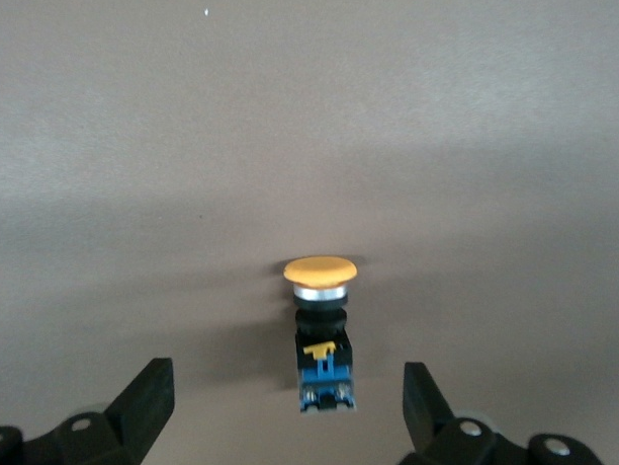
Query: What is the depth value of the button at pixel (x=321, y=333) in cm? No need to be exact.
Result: Approximately 20 cm
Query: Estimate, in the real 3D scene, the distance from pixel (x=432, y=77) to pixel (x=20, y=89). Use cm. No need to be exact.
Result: Approximately 21 cm
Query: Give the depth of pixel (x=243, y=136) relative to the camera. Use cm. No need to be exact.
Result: Approximately 21 cm
